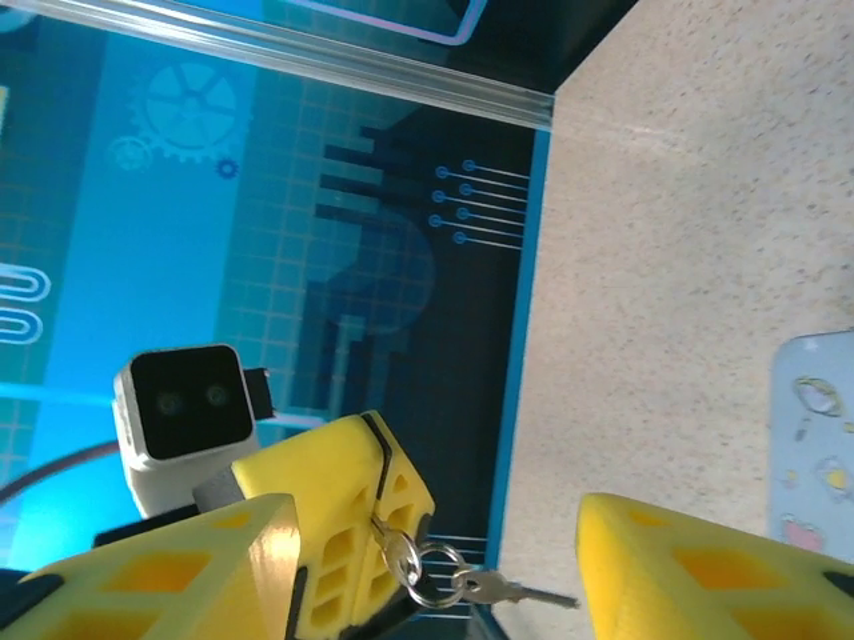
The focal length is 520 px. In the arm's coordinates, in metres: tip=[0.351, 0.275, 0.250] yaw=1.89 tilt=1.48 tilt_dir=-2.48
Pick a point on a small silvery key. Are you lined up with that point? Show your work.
Small silvery key: pixel (402, 558)
Going straight down, the gripper lands: right of the picture
Error right in the picture ≈ -0.054 m
Error up in the picture ≈ 0.013 m
Picture right, in the arm's axes = (cos(yaw), sin(yaw)) = (cos(1.89), sin(1.89)) = (-0.314, 0.949)
Picture up, in the arm's axes = (-sin(yaw), cos(yaw)) = (-0.949, -0.314)
Move = error right * picture right + error up * picture up = -0.054 * (-0.314, 0.949) + 0.013 * (-0.949, -0.314) = (0.005, -0.055) m
Goal = tip + move = (0.351, 0.275) + (0.005, -0.055) = (0.356, 0.220) m
Distance to move = sqrt(0.005^2 + (-0.055)^2) = 0.055 m
Lined up (within 0.02 m)? 0.055 >= 0.02, so no
